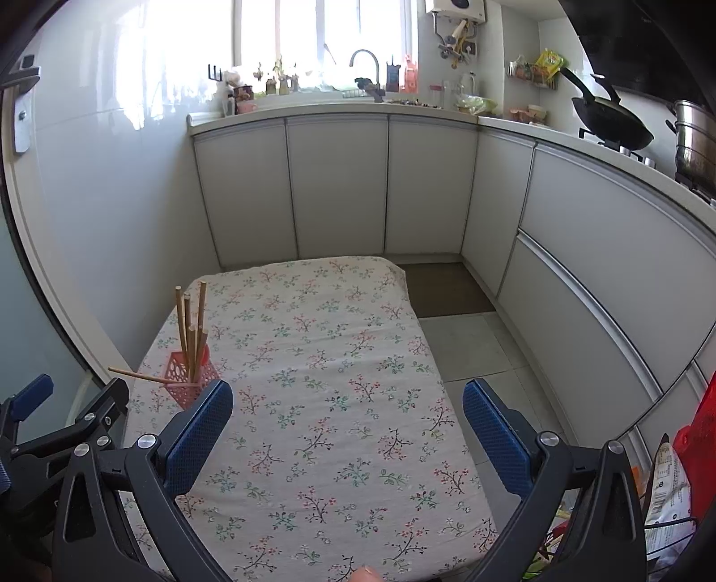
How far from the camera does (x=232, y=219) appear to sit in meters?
1.106

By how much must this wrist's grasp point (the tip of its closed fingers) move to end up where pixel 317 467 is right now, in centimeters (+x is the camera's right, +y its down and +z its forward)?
(-4.8, 20.8, 22.5)

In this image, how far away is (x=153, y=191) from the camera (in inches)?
25.91

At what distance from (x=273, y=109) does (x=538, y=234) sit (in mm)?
1033

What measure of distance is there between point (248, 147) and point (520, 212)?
1.048 meters

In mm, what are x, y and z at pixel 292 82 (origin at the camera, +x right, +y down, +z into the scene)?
(-329, -1265, 1182)

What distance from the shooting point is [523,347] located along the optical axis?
87.5 cm

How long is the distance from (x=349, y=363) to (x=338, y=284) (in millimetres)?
251

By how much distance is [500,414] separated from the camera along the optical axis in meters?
0.084

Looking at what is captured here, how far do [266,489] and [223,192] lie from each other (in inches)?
43.55

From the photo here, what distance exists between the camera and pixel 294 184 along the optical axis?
1.040m

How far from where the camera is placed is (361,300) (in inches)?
25.73

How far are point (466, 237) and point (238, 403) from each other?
47.37 inches

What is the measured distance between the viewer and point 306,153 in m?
0.963

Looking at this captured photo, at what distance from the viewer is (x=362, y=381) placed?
0.476 meters

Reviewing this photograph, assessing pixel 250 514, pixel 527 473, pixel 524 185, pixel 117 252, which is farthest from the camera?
pixel 524 185

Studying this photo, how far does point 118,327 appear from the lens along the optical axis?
520mm

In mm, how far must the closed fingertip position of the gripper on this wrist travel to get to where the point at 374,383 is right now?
361

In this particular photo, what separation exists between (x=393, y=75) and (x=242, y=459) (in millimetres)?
1782

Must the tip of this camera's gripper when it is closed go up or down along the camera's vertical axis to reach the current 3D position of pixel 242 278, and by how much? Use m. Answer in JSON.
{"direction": "up", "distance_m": 0.103}

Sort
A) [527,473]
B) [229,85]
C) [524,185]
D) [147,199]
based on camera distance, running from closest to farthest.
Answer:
[527,473], [147,199], [524,185], [229,85]

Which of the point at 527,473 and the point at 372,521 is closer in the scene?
the point at 527,473

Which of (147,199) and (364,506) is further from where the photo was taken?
(147,199)

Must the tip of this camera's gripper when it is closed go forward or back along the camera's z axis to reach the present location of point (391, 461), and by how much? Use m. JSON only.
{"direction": "forward", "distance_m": 0.230}

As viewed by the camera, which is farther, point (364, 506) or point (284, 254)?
point (284, 254)

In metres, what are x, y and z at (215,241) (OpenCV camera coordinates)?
(-0.631, -0.288, 1.162)

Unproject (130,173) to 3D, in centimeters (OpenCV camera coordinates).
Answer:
(-62.0, -36.5, 52.7)
